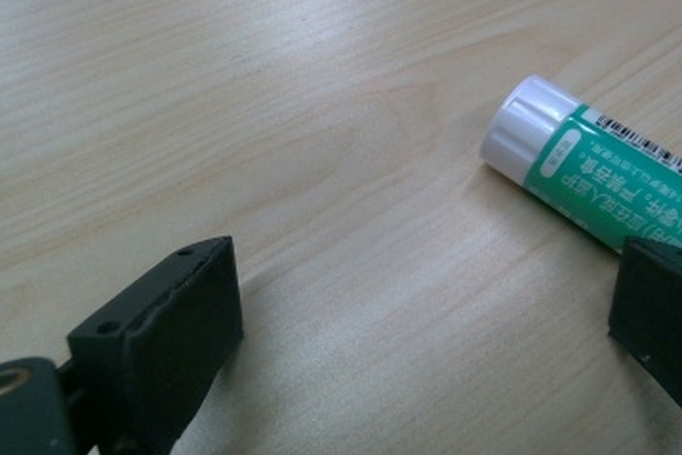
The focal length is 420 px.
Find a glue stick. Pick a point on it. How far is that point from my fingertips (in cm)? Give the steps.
Where the fingertips would meet: pixel (418, 256), depth ≈ 11.4 cm
Glue stick: pixel (637, 191), depth ≈ 9.5 cm
Ahead = object depth - fingertip depth = 9.5 - 11.4 = -1.9 cm
Right of the fingertips ≈ 4.9 cm
Down from the fingertips ≈ -1.6 cm
Total distance = √(ahead² + right² + down²) = √((-1.9)² + 4.9² + (-1.6)²) = 5.5 cm
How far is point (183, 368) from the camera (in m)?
0.07
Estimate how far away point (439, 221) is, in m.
0.12
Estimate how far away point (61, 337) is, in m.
0.10
